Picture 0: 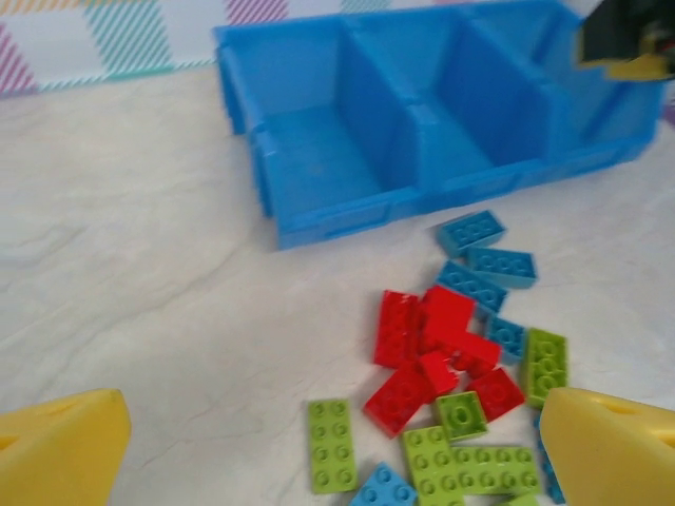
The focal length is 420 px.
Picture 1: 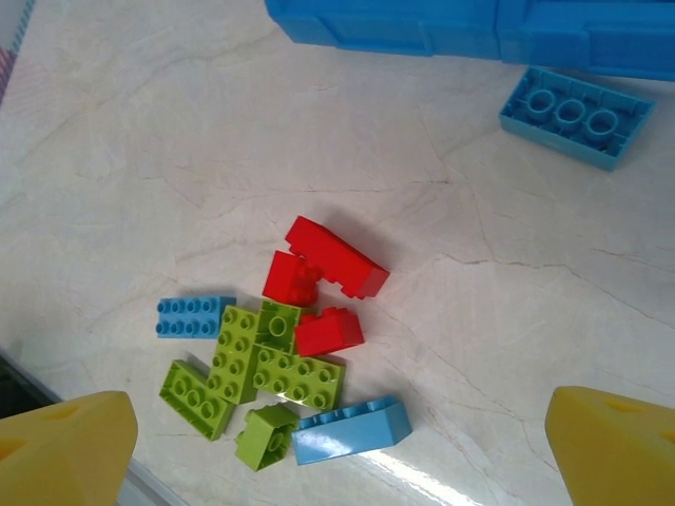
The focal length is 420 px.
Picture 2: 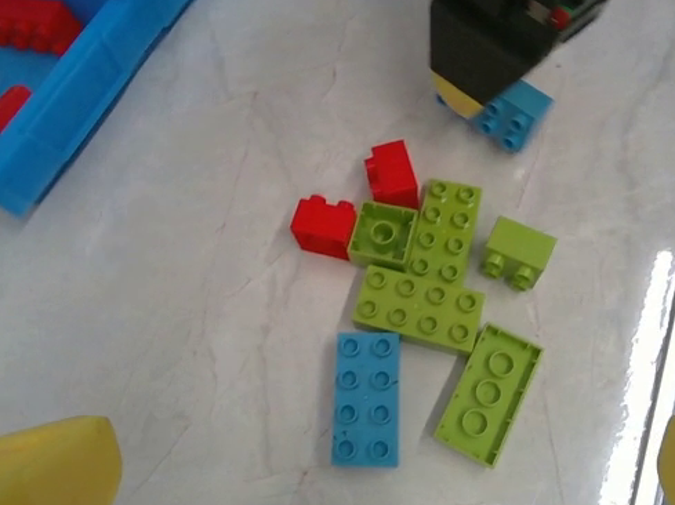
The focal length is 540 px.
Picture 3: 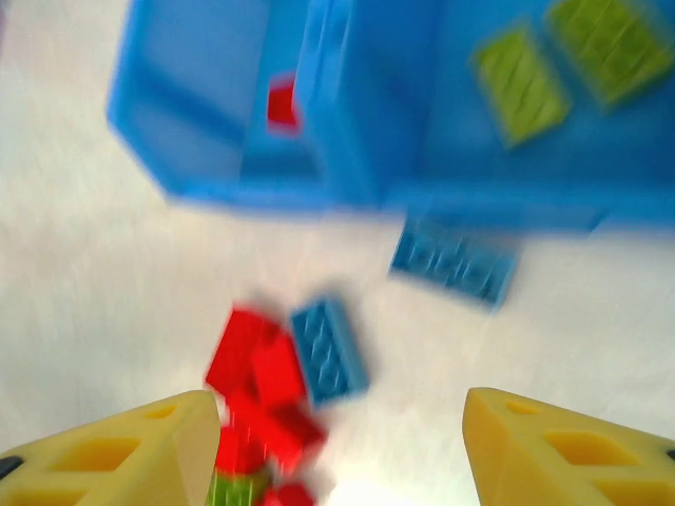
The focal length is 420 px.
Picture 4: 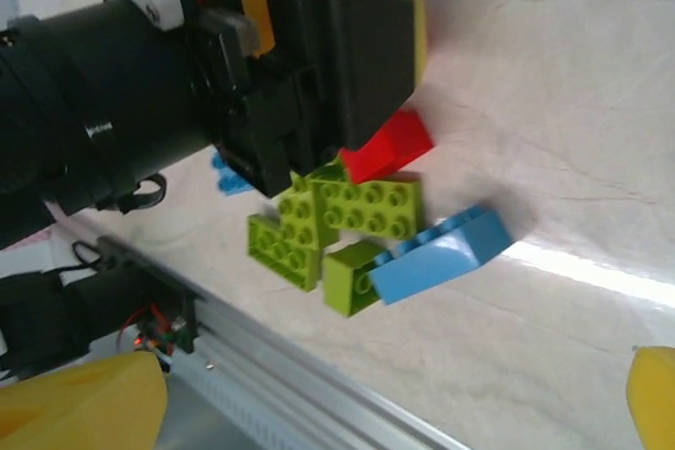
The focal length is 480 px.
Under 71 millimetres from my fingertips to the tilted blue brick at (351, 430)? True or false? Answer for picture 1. false
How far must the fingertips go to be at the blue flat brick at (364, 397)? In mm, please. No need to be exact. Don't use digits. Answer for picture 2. one hundred seventy-five millimetres
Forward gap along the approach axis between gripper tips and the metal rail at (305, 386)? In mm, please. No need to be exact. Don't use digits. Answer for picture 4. one hundred ninety-one millimetres
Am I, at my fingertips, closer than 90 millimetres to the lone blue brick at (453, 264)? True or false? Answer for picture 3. false
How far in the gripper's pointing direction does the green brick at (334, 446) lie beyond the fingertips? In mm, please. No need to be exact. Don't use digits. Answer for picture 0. one hundred forty-four millimetres
